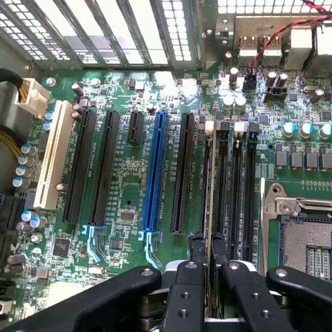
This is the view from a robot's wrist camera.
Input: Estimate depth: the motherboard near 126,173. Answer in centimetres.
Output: The motherboard near 126,173 appears at a camera distance of 21.4 cm.
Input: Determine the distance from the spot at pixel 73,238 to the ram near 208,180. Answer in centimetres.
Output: The Euclidean distance from the spot at pixel 73,238 to the ram near 208,180 measures 11.0 cm.
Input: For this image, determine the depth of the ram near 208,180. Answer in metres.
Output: The z-distance from the camera to the ram near 208,180 is 0.195 m.
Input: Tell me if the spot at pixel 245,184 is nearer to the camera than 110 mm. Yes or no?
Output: no
